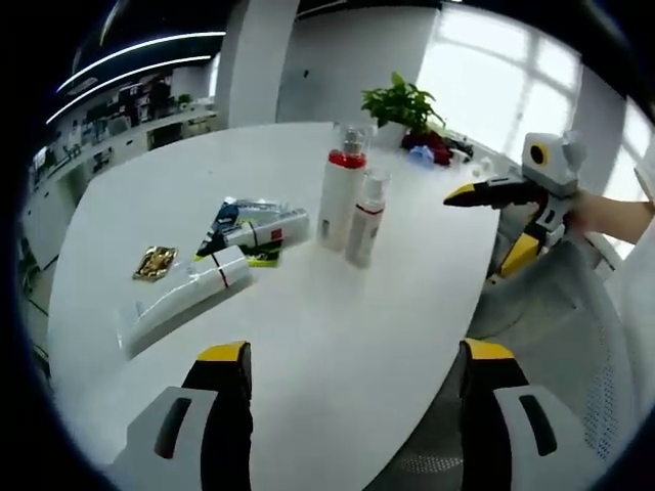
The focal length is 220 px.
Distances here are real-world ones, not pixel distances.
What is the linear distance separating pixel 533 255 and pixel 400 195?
36.8cm

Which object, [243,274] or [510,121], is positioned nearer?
[243,274]

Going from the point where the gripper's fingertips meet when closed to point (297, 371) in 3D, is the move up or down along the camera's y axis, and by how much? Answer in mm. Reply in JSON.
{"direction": "down", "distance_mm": 56}

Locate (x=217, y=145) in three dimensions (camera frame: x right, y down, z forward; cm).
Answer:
(-47.1, -38.5, 61.0)

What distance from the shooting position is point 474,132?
1643 millimetres

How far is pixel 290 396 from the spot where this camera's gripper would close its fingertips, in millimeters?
89

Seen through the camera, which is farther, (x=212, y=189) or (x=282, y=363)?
(x=212, y=189)

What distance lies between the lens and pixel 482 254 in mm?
374

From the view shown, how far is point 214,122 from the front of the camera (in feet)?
6.798

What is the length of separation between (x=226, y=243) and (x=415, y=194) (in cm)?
44.6

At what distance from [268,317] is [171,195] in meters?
0.370

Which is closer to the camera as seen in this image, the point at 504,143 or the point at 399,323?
the point at 399,323

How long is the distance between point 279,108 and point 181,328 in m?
3.710

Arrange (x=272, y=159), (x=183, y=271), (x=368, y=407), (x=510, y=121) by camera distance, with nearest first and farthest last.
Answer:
(x=368, y=407) → (x=183, y=271) → (x=272, y=159) → (x=510, y=121)

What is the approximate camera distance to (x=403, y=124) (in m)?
0.851

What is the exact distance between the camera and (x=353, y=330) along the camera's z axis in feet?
0.697

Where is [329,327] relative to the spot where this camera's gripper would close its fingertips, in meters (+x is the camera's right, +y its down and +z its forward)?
(-0.016, 0.026, 0.086)

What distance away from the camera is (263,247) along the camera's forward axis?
0.274 metres

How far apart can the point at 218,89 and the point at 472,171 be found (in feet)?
9.523

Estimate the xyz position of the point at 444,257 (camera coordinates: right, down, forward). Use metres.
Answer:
(0.163, 0.008, 0.341)

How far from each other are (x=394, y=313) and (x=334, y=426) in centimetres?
14.1

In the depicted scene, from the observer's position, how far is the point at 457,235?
0.407 m

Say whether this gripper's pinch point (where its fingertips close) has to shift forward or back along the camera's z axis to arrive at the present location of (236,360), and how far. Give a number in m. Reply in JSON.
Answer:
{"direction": "back", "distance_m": 0.041}

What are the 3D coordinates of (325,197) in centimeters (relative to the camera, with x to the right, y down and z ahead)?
(-2.7, -6.7, 26.1)

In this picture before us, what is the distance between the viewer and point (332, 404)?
151 mm

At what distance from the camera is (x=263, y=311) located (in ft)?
0.683

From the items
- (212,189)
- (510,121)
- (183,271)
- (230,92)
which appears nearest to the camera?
(183,271)
